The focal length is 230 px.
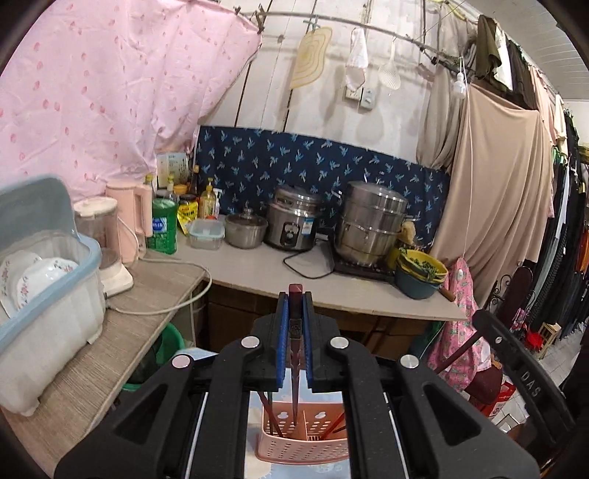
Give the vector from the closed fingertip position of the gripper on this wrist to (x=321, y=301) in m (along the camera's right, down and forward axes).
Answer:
(0.083, 0.165, 0.573)

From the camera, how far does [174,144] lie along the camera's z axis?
948mm

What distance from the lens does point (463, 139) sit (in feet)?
2.87

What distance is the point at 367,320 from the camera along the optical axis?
2.809 feet

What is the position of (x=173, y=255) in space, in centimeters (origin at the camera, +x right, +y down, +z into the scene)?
(-44.7, 5.9, 74.7)

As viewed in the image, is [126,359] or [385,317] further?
[385,317]

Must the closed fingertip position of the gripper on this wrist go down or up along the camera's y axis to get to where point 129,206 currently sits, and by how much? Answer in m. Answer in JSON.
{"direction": "up", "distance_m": 0.129}

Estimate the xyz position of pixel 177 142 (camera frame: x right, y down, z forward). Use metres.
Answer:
(-0.593, -0.487, 0.963)

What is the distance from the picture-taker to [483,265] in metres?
1.04

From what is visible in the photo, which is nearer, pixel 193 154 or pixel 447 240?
pixel 447 240

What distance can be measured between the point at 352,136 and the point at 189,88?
892 millimetres

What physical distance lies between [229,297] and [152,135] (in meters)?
0.75

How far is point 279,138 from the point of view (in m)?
1.08

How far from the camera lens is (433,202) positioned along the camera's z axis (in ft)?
3.50

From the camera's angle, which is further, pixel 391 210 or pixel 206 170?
pixel 206 170

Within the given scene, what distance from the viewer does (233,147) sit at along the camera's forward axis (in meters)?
1.11

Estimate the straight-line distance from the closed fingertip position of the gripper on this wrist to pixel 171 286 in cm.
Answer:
54.7

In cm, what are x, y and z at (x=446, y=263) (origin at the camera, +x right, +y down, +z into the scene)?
(87.3, 14.2, 109.0)

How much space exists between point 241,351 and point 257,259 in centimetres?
81.7

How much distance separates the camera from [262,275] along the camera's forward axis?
0.77 meters

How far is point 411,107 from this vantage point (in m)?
1.07

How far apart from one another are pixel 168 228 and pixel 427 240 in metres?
1.23

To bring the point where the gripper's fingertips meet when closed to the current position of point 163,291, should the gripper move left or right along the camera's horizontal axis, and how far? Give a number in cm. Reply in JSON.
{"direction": "left", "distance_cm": 34.9}

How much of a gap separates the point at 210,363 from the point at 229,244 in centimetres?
91.0

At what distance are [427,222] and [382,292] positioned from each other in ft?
1.77

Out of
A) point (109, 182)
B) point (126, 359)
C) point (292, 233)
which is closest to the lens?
point (126, 359)

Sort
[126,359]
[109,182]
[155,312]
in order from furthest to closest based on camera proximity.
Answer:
[109,182], [155,312], [126,359]
